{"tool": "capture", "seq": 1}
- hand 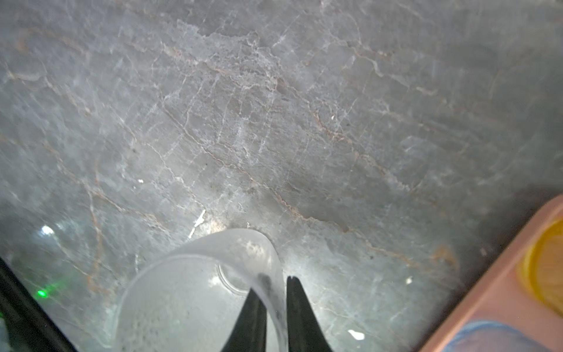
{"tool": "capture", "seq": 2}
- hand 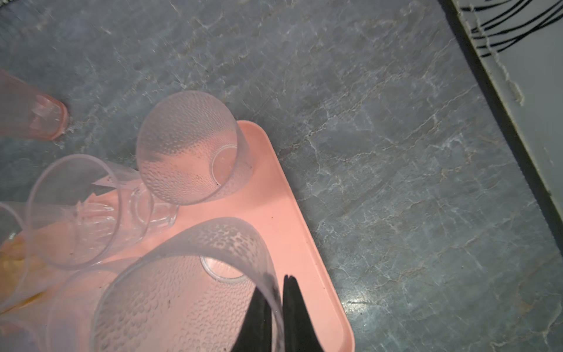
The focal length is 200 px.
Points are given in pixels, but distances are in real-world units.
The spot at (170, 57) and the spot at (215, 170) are 16.0 cm apart.
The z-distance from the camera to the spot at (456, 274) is 20.2 cm.
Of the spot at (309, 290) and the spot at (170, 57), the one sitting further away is the spot at (170, 57).
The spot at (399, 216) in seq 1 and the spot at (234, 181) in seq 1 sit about 12.6 cm from each other.
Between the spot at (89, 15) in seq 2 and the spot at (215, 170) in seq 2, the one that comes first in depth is the spot at (215, 170) in seq 2.
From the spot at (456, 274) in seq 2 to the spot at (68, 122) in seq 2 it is 50.2 cm.
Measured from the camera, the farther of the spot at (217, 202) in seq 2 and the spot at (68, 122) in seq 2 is the spot at (68, 122) in seq 2.
